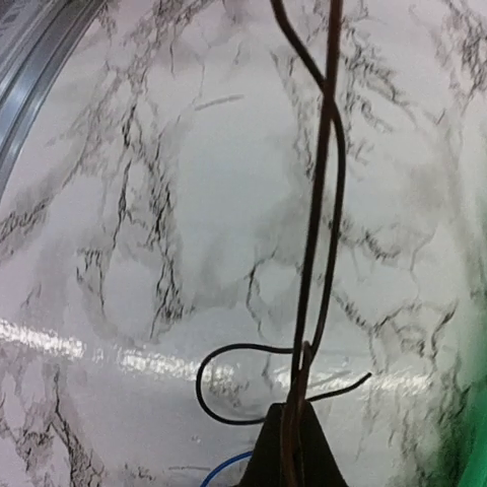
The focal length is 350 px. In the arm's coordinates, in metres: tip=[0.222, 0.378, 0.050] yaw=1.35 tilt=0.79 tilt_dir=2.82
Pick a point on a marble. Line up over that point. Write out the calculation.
Marble: pixel (146, 242)
Spot straight below the gripper: (279, 400)
Offset right in the picture ≈ -0.062 m
Offset up in the picture ≈ 0.069 m
Picture right, in the arm's axes = (cos(yaw), sin(yaw)) = (cos(1.35), sin(1.35)) = (0.219, 0.976)
Picture up, in the arm's axes = (-sin(yaw), cos(yaw)) = (-0.976, 0.219)
Move = offset right × picture right + offset up × picture up = -0.062 × (0.219, 0.976) + 0.069 × (-0.976, 0.219) = (-0.081, -0.045) m
New position = tip + move = (0.222, 0.378) + (-0.081, -0.045) = (0.141, 0.333) m
Length of the move = √((-0.081)² + (-0.045)²) = 0.093 m
Lined up to begin with (within 0.02 m)? 0.093 ≥ 0.02, so no
